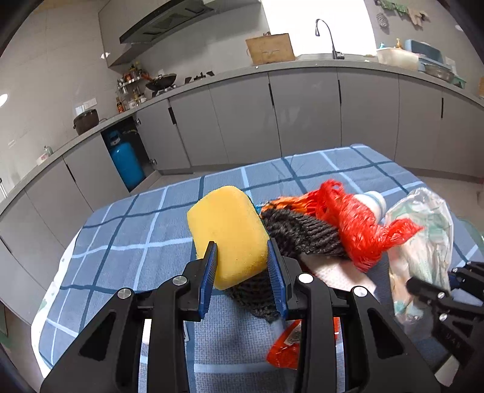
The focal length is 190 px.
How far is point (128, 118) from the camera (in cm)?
150.0
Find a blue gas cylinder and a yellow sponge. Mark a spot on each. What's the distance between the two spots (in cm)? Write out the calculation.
Blue gas cylinder: pixel (121, 152), depth ≈ 145.8 cm
Yellow sponge: pixel (224, 217), depth ≈ 13.0 cm
Difference across the image ≈ 118.0 cm
Depth difference = 145.8 - 13.0 = 132.8 cm
Distance = √(difference across the image² + depth difference²) = √(118.0² + 132.8²) = 177.7 cm
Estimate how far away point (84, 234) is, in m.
0.395
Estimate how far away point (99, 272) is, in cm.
27.0
